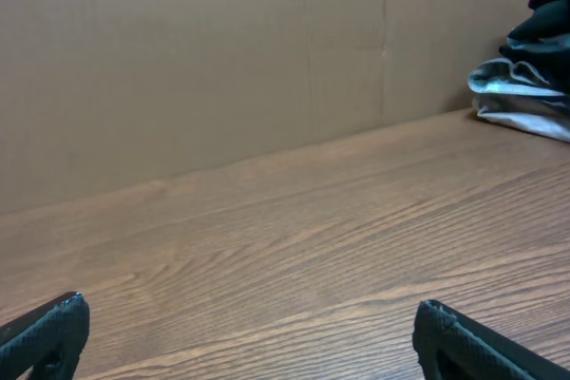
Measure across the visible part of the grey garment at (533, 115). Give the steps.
True size ≈ 4.6 cm
Endpoints: (529, 131), (537, 101)
Size in the image = √((537 − 529)² + (131 − 101)²) = 31 px
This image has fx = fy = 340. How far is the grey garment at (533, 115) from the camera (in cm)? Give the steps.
Distance = focal length × true size / size in the image = 340 × 4.6 / 31 = 50.5 cm
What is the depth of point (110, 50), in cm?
50.2
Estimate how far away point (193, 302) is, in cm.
33.7
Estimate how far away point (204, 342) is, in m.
0.294
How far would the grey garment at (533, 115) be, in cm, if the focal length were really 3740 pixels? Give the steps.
Distance = focal length × true size / size in the image = 3740 × 4.6 / 31 = 555.0 cm
